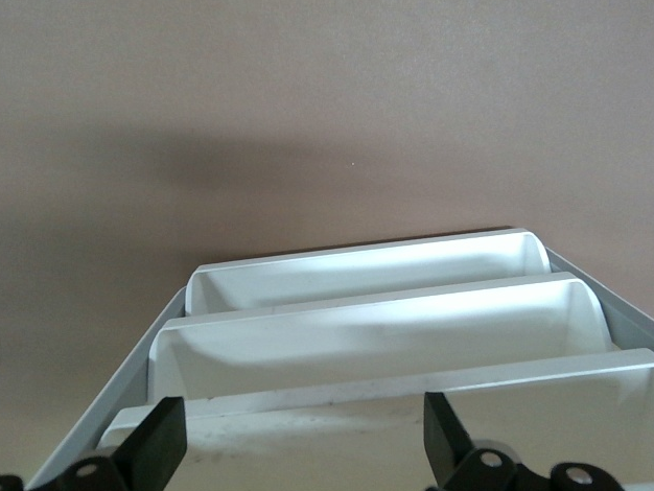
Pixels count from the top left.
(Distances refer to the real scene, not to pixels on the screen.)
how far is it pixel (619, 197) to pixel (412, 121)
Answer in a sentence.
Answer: The straight-line distance between pixel (619, 197) and pixel (412, 121) is 173 mm.
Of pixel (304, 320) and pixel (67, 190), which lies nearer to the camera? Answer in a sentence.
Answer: Between pixel (67, 190) and pixel (304, 320), the nearer to the camera turns out to be pixel (304, 320).
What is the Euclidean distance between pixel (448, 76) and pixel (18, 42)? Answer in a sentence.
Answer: The estimated distance from pixel (18, 42) to pixel (448, 76) is 279 mm.
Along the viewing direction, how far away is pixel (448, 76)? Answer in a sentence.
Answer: The image puts pixel (448, 76) at a depth of 272 mm.
